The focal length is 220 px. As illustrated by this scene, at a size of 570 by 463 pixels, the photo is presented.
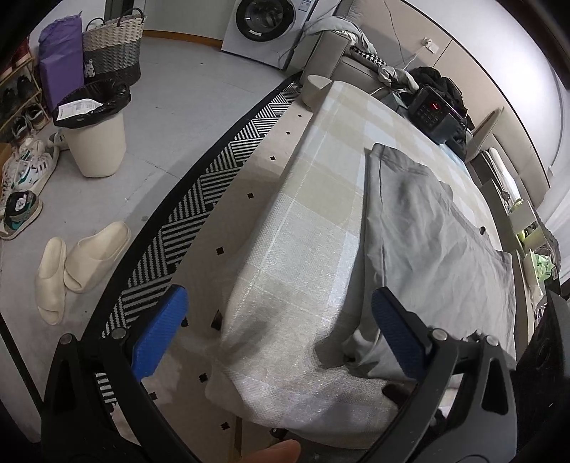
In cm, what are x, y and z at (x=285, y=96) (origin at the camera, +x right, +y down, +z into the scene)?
(4.1, -88.4, 132.1)

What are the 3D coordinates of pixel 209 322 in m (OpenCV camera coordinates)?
(-0.172, 0.237, 0.483)

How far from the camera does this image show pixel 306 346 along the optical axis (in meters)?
0.14

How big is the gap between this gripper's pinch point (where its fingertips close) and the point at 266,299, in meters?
0.02

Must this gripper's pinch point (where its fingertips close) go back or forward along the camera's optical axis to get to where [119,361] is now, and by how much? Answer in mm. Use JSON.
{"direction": "back", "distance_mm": 85}

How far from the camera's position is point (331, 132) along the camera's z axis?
0.977 feet

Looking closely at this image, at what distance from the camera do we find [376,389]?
13.1cm

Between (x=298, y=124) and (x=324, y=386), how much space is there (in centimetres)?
120.7

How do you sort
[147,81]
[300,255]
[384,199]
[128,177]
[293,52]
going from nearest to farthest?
[300,255] → [384,199] → [128,177] → [147,81] → [293,52]

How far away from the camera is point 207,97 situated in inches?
42.44

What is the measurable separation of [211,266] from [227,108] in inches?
35.97

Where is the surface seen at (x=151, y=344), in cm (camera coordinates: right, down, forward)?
(-4.9, 4.5, 6.4)

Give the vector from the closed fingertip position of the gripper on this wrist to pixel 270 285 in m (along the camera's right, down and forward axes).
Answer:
(-0.006, 0.007, 0.019)

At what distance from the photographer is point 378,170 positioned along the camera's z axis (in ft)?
0.89

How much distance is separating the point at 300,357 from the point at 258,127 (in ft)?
3.40

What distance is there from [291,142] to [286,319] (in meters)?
0.97

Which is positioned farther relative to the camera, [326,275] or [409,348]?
[326,275]

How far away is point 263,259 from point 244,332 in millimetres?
54

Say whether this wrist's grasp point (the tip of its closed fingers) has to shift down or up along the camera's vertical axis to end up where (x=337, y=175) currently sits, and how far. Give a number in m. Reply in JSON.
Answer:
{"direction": "up", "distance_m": 0.092}

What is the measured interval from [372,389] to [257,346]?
106mm

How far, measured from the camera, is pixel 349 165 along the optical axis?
0.869 feet

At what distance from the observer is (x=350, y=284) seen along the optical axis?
17.4 cm

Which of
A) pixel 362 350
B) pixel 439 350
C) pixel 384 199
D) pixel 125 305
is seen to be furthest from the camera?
pixel 125 305

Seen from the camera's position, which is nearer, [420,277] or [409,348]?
[409,348]

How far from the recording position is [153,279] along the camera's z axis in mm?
494

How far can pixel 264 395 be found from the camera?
10.8 cm

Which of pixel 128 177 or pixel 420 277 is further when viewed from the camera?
pixel 128 177
